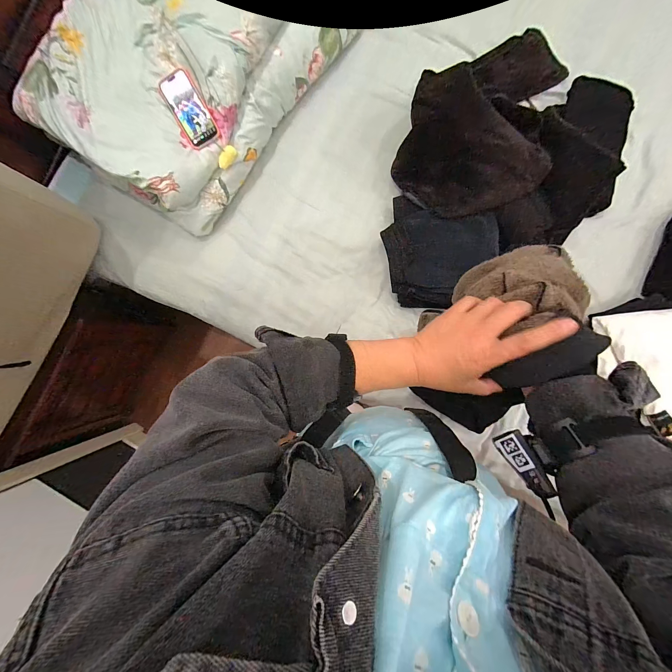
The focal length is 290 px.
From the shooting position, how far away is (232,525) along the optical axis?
0.565 feet

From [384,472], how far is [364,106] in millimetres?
993

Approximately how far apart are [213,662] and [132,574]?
0.235ft

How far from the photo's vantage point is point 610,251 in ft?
2.743

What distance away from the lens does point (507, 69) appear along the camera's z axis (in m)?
0.840

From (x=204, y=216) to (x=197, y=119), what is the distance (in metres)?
0.223

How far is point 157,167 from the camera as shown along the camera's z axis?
688 millimetres

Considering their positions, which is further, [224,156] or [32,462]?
[32,462]

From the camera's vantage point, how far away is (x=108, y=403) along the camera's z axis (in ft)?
3.710

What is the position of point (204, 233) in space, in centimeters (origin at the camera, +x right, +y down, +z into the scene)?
(-38.7, -30.1, 86.1)

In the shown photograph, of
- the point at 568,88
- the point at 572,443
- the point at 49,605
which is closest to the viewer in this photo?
the point at 49,605

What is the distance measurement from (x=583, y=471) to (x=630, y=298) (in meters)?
0.843

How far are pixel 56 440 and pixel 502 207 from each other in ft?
5.317

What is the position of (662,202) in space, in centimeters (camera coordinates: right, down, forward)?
(91.5, -37.5, 81.7)

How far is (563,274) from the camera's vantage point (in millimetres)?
365

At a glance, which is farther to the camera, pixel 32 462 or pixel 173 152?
pixel 32 462

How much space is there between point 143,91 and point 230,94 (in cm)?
20.0

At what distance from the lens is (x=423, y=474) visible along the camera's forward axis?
0.256m

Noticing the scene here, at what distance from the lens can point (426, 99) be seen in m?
0.673

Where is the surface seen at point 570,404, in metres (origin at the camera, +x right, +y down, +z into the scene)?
(0.242, 0.071, 0.301)

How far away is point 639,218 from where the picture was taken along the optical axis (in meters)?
0.826

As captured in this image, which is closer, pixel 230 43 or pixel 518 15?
pixel 230 43

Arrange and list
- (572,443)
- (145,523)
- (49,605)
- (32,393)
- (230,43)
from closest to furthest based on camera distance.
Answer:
(49,605) < (145,523) < (572,443) < (230,43) < (32,393)
